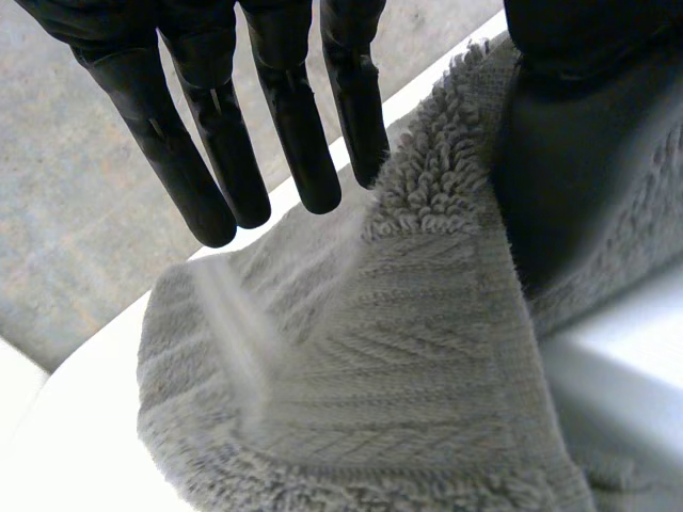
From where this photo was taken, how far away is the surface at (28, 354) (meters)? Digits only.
0.580
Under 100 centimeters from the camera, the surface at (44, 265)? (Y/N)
Y
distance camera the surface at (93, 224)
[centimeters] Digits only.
58.2
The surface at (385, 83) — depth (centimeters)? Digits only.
67.8
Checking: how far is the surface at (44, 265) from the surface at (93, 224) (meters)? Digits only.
0.085
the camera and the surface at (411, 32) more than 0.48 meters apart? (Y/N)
Y
